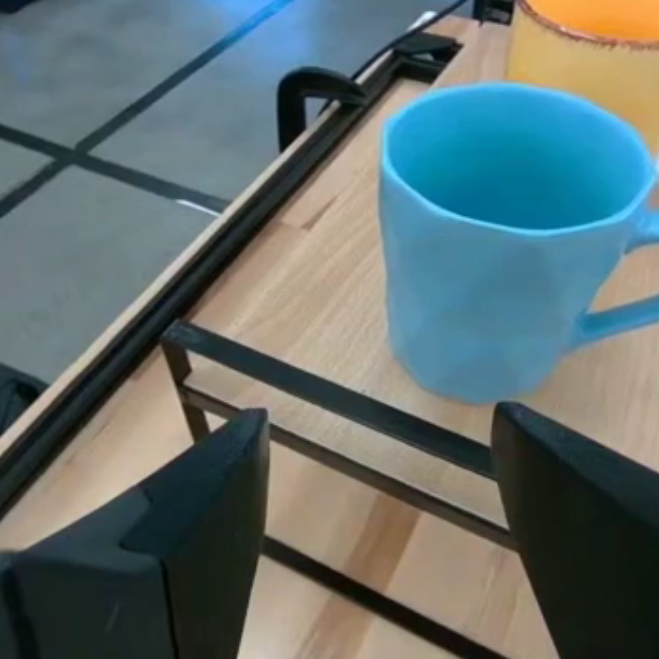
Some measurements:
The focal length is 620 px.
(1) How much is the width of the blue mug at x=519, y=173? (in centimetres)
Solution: About 9.6 cm
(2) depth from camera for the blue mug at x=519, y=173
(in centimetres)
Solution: About 23.4 cm
